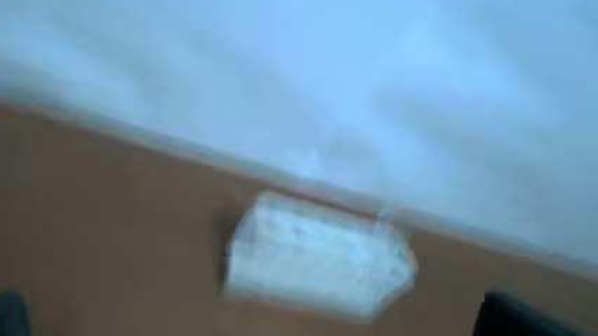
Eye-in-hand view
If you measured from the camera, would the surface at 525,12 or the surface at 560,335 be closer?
surface at 560,335
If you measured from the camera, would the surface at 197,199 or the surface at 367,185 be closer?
surface at 197,199
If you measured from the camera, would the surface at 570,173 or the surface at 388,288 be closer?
surface at 388,288
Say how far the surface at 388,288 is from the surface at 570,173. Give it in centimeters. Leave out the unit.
37.9
